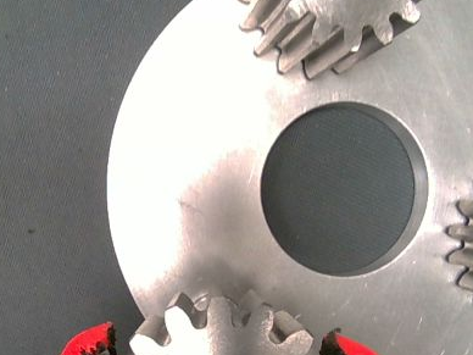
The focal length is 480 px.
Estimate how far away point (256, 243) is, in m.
0.137
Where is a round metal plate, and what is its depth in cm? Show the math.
Pixel: (460, 90)
Edge pixels: (127, 91), (470, 196)
Size in pixels = sqrt((470 - 127)**2 + (196 - 91)**2) = 359 px
True size ~ 10.4 cm
Depth = focal length * true size / size in pixels = 480 * 10.4 / 359 = 13.9 cm
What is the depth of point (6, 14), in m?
0.135
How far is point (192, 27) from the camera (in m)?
0.131
